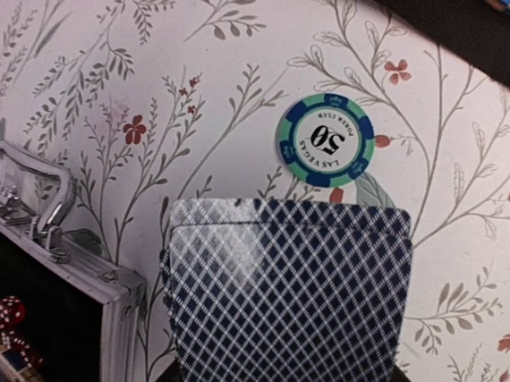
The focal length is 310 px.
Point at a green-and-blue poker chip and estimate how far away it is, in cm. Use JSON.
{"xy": [325, 134], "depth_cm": 12.2}
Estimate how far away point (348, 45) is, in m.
0.119
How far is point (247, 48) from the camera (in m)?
0.125
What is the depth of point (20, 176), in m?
0.148
